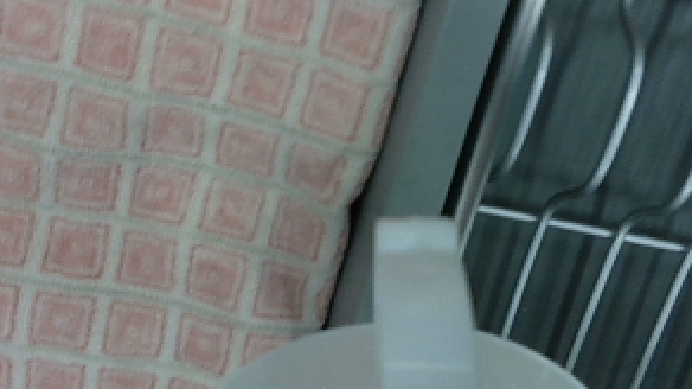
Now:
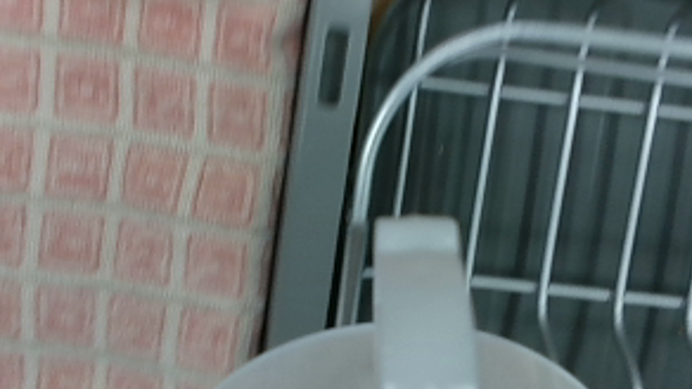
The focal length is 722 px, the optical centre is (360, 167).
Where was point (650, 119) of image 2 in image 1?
out of view
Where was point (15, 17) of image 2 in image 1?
out of view
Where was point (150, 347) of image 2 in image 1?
out of view
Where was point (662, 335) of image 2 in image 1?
out of view
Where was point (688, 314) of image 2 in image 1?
out of view
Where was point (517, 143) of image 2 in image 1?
out of view
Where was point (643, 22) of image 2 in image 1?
out of view
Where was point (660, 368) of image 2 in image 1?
out of view
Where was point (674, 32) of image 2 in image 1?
out of view
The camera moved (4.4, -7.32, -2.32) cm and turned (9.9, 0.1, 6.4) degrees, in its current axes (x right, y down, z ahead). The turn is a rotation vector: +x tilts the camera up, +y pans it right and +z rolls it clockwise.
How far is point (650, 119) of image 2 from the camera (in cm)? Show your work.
In image 1: out of view, so can't triangulate
Depth ≈ 29.9 cm
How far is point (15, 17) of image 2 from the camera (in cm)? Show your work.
In image 1: out of view, so can't triangulate
Depth ≈ 20.7 cm
